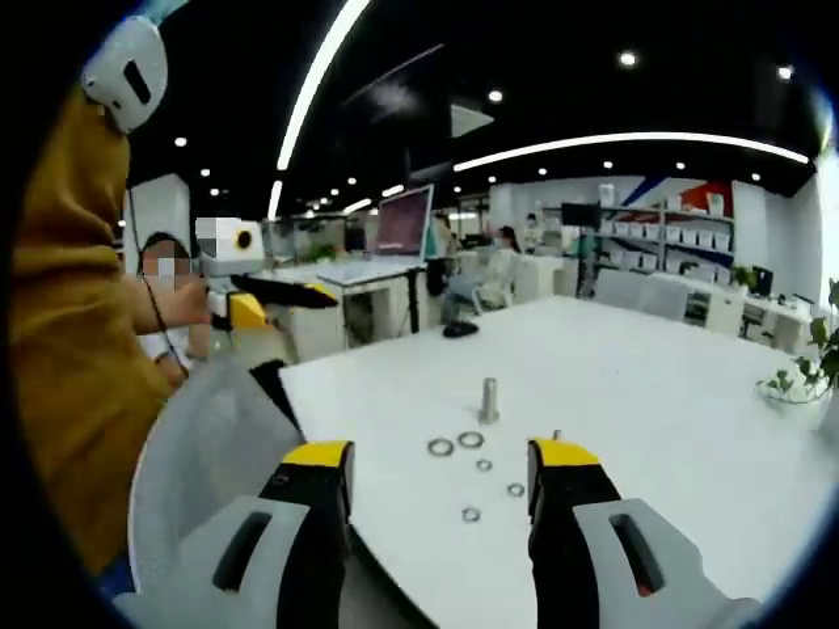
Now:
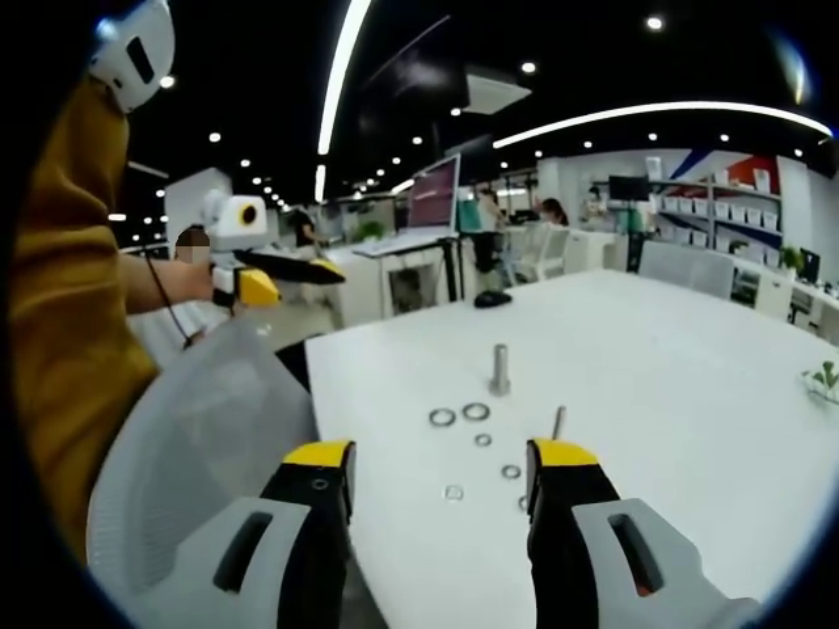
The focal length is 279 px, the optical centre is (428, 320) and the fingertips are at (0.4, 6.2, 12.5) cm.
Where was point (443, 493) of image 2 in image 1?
[453, 516]
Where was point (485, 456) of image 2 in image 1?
[487, 480]
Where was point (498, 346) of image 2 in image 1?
[487, 380]
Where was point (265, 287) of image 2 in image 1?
[253, 311]
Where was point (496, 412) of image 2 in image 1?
[488, 439]
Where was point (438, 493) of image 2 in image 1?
[447, 517]
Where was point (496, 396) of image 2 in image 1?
[486, 425]
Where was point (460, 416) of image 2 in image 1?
[457, 444]
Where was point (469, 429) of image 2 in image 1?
[468, 456]
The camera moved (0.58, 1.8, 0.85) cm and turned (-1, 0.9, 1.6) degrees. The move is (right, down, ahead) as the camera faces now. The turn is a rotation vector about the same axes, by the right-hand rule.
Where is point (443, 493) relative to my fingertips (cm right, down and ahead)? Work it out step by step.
Match in image 1: (453, 516)
Lens distortion: significant, but it mostly cancels in the depth
Corrected for the turn = (453, 516) rotated by (1, -0.9, -1.6) degrees = (454, 508)
Disparity in y = 508 - 493 = 15 px
Pixels from centre = 508 - 320 = 188 px
Depth = (focal length × move down - pixels from centre × move ahead) / disparity = (279 × 1.8 - 188 × 0.85) / 15 = (502.2 - 159.8) / 15 = 342.4 / 15 = 22.8 cm
Right of the camera ≈ 1.4 cm
Down from the camera ≈ 16.4 cm
From the fingertips = (right, down, depth) - fingertips = (1.4, 16.4, 22.8) - (0.4, 6.2, 12.5) = (1.0, 10.2, 10.3) cm
Would closing now pinch that exact spot? no
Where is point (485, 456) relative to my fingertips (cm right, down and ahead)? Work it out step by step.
Match in image 1: (487, 480)
Lens distortion: significant, but it mostly cancels in the depth
Corrected for the turn = (487, 480) rotated by (1, -0.9, -1.6) degrees = (486, 471)
Disparity in y = 471 - 456 = 15 px
Pixels from centre = 471 - 320 = 151 px
Depth = (focal length × move down - pixels from centre × move ahead) / disparity = (279 × 1.8 - 151 × 0.85) / 15 = (502.2 - 128.35) / 15 = 373.85 / 15 = 24.9 cm
Right of the camera ≈ 5.7 cm
Down from the camera ≈ 13.5 cm
From the fingertips = (right, down, depth) - fingertips = (5.7, 13.5, 24.9) - (0.4, 6.2, 12.5) = (5.3, 7.3, 12.4) cm
Would closing now pinch that exact spot? no
